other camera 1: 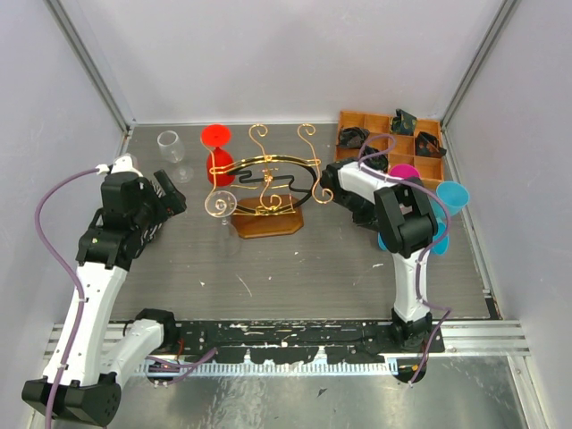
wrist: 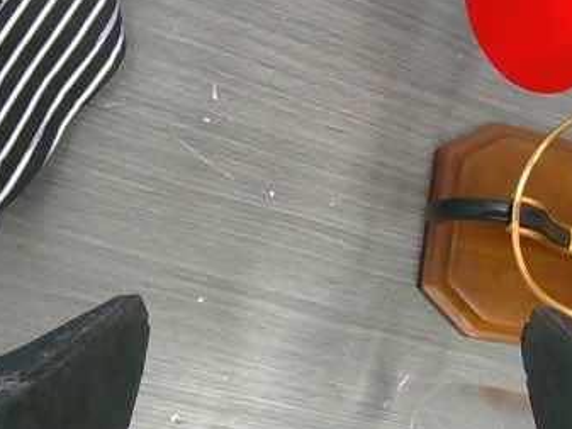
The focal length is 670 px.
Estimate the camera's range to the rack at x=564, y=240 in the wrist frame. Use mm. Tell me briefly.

380 mm, roughly.

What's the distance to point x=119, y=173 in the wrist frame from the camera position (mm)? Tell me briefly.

Somewhere near 371 mm.

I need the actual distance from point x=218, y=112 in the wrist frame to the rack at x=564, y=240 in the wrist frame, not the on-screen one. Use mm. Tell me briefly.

Approximately 216 mm.

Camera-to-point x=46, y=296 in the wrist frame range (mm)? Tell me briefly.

356 mm from the camera.

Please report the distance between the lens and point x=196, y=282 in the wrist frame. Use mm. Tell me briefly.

Estimated at 373 mm.

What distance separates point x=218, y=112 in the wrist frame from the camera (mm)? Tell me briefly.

Looks like 387 mm.

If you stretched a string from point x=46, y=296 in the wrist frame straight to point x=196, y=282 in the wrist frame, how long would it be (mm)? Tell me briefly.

Roughly 77 mm.

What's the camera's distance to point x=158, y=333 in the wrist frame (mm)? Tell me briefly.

366 mm from the camera.

